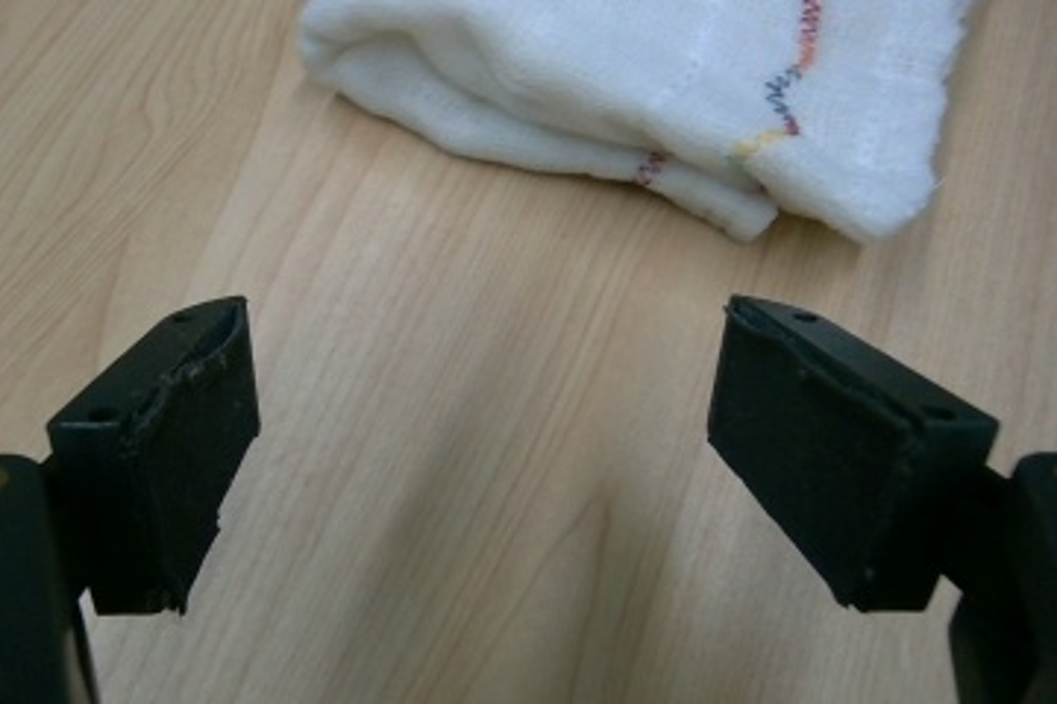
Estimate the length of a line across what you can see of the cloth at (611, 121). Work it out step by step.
Physical span: about 12.4 cm
Opposite edges: (394, 121), (941, 121)
Span in the image = 941 - 394 = 547 px
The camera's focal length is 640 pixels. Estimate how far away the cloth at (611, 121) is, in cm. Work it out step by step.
Depth = focal length * physical span / span in the image = 640 * 12.4 / 547 = 14.5 cm
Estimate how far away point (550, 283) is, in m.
0.149
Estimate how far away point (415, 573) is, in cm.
12.6
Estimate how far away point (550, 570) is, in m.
0.124
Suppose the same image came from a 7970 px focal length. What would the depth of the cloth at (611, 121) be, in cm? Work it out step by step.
Depth = focal length * physical span / span in the image = 7970 * 12.4 / 547 = 180.7 cm
